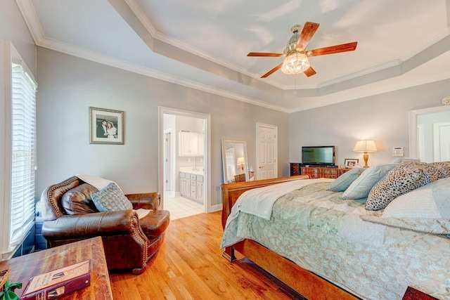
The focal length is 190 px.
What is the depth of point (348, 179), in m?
1.927
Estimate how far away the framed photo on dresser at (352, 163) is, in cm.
443.8
